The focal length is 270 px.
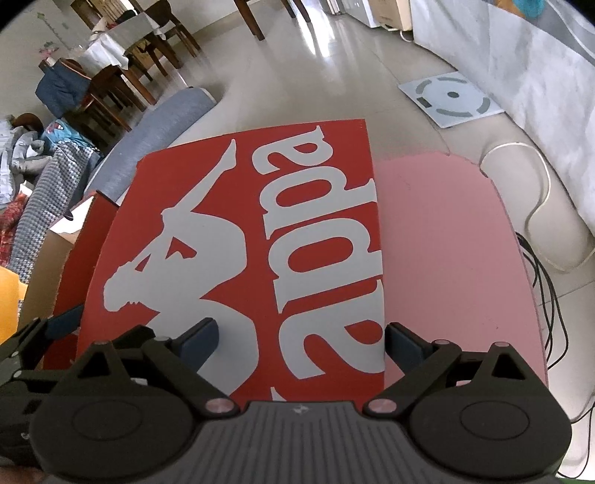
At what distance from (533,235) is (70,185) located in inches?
77.08

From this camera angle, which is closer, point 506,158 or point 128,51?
point 506,158

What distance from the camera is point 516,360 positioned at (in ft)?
0.203

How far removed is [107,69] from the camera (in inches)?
48.92

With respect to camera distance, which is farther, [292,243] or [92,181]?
[92,181]

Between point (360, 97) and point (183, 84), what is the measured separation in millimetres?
1520

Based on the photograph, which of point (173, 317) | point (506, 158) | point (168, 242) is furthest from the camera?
point (506, 158)

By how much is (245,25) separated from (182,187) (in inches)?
112.68

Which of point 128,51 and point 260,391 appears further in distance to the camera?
point 128,51

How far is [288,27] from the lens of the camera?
145.0cm

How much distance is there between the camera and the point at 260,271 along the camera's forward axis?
15.2 cm

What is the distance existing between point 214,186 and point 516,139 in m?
0.728

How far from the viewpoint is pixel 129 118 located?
1751 mm

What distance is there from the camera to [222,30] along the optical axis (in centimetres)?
225.5

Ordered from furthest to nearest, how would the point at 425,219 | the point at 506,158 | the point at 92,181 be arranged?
the point at 92,181, the point at 506,158, the point at 425,219

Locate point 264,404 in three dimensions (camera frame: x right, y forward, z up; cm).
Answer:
(-0.8, 5.4, -3.2)

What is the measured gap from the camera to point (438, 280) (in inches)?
7.76

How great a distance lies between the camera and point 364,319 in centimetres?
12.9

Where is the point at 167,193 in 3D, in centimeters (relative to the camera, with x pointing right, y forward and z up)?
(-10.4, 19.9, 5.2)

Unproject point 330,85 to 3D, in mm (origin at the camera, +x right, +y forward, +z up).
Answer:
(112, 861, 625)

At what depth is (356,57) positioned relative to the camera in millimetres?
915

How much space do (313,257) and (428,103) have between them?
0.745 metres

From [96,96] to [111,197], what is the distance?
2.994 feet
